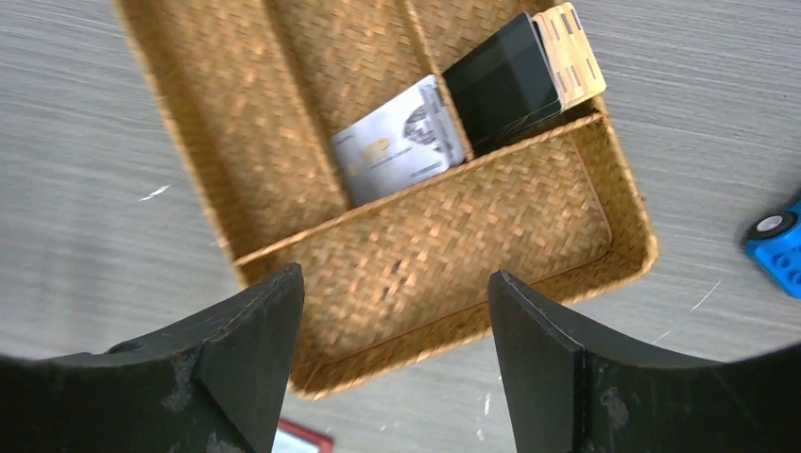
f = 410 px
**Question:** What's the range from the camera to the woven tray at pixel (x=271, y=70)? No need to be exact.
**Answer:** 305 mm

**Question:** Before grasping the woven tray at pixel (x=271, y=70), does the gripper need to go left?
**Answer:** yes

